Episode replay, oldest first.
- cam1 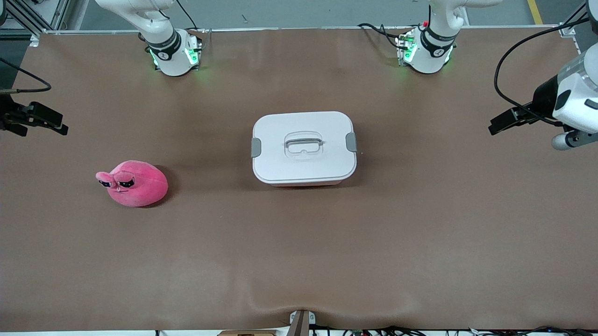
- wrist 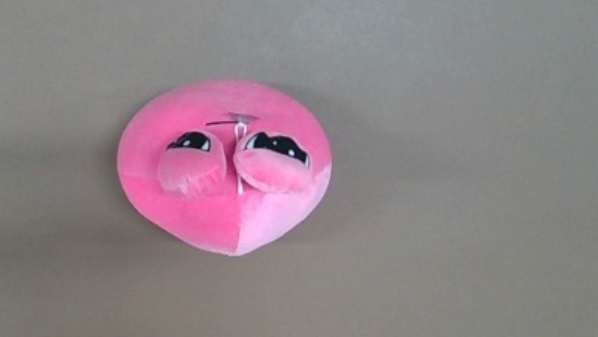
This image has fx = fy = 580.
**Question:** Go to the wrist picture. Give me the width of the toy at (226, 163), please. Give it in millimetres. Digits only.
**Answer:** 159

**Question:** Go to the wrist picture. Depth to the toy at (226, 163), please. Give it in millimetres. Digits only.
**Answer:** 435

